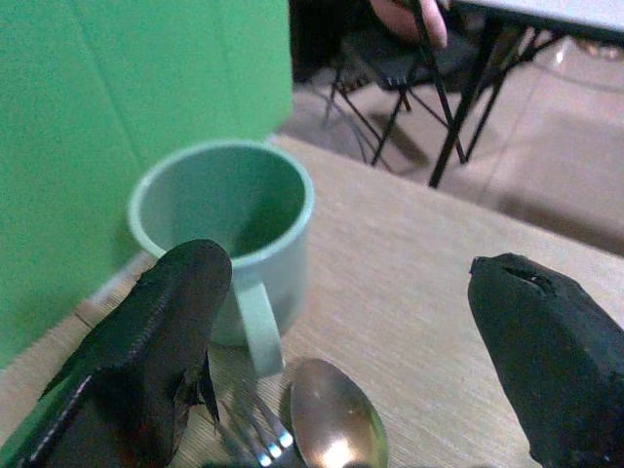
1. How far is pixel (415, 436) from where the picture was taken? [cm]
Approx. 19.6cm
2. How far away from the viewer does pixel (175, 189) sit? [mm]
Approx. 204mm
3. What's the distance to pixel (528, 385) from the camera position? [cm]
Approx. 7.6cm
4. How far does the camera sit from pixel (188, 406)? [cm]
Approx. 7.5cm
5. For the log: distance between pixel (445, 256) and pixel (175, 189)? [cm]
Approx. 17.9cm
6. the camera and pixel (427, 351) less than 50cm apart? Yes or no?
Yes
